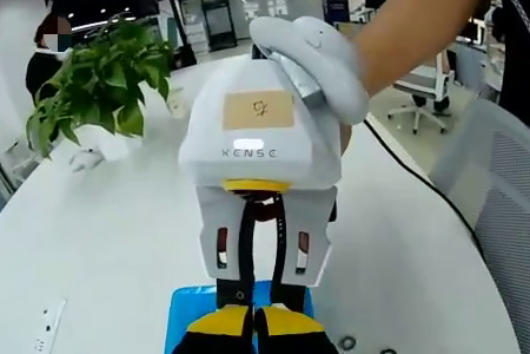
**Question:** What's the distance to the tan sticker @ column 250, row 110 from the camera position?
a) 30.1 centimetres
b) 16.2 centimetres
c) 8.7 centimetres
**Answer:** c

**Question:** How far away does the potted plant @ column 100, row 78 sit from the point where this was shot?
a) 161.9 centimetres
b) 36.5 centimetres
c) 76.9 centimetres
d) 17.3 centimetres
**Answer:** b

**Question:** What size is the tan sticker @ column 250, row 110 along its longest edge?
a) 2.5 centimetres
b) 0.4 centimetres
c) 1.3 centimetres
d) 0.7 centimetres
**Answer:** a

